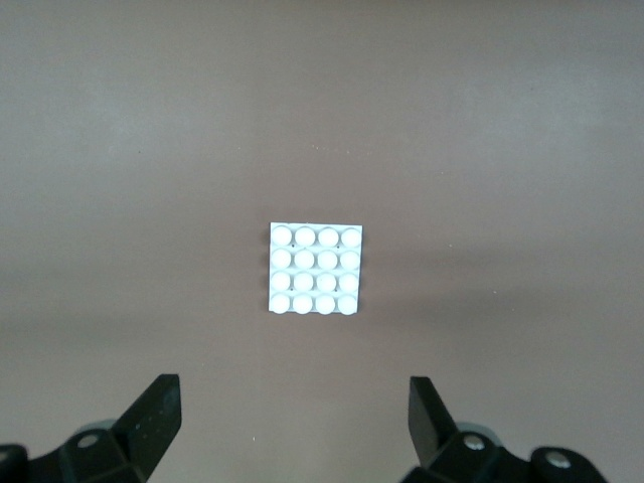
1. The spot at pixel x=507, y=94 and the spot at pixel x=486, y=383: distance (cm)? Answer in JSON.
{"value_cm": 42.8}
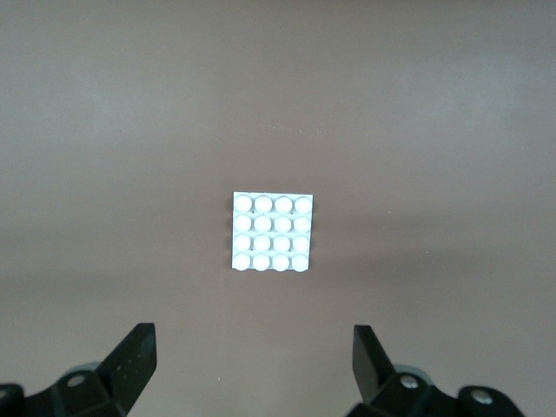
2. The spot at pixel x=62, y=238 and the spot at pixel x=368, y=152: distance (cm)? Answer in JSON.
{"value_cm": 50.9}
